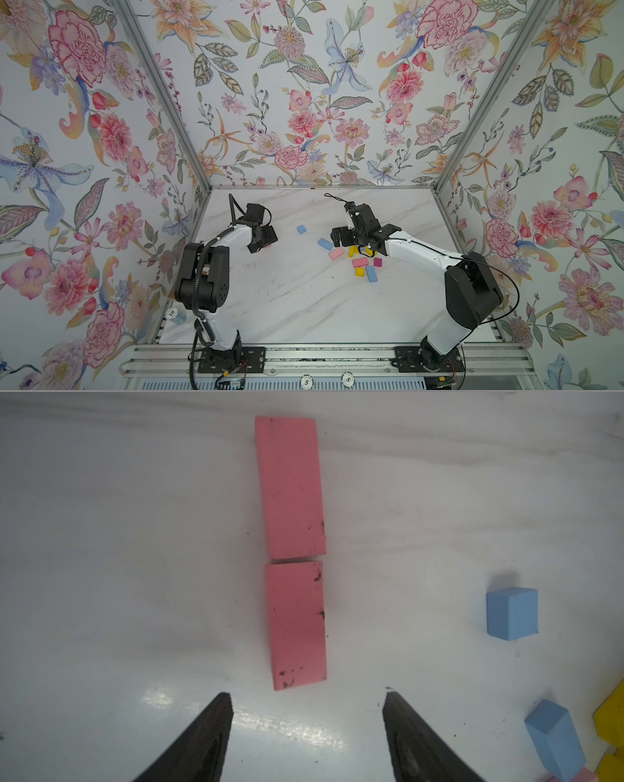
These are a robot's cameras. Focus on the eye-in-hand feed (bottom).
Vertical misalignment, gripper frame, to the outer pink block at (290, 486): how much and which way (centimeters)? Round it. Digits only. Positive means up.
8

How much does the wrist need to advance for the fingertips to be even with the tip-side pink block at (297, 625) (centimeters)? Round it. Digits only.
3

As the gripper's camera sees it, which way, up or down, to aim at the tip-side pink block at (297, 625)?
up

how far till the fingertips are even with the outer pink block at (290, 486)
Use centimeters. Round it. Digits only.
5

